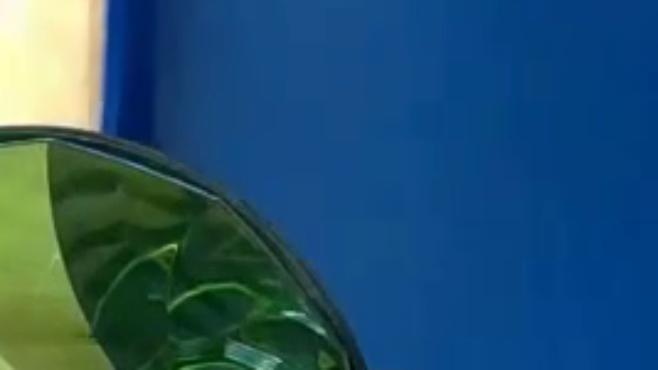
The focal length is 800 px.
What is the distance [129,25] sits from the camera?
40.0cm

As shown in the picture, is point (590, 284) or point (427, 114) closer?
point (590, 284)

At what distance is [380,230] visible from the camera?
0.37 meters

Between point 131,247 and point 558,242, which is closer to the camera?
point 131,247

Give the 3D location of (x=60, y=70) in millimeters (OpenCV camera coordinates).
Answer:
(-137, -58, 407)

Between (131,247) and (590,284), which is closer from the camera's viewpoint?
(131,247)

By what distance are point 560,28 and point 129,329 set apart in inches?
13.41

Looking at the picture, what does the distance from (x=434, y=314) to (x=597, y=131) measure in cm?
12.1

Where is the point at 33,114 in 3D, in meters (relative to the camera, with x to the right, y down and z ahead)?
(-0.148, -0.035, 0.397)

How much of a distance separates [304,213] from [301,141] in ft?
0.12

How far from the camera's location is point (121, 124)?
1.228ft

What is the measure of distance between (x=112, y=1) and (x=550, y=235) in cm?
23.9

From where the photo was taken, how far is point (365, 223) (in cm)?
36.9

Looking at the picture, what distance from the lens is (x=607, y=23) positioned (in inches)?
16.40

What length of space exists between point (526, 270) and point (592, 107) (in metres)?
0.09

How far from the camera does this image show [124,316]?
0.12 m

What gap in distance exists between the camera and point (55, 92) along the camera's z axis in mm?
402

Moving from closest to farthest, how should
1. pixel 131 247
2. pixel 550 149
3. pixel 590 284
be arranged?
pixel 131 247
pixel 590 284
pixel 550 149

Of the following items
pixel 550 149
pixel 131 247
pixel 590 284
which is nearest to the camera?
pixel 131 247

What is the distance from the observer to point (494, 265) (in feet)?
1.18

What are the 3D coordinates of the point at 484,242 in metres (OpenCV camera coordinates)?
(0.070, 0.027, 0.365)

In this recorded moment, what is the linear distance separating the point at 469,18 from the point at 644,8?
8.8 cm

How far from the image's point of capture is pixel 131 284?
0.12 m
